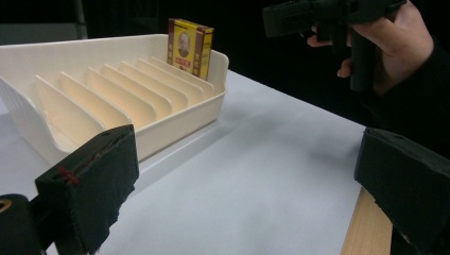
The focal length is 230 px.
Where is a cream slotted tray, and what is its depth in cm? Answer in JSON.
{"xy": [83, 87], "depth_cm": 24.2}
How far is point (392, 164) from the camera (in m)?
0.074
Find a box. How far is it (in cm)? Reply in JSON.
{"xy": [189, 44], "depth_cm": 31.0}
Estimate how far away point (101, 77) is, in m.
0.270
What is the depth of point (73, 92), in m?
0.254
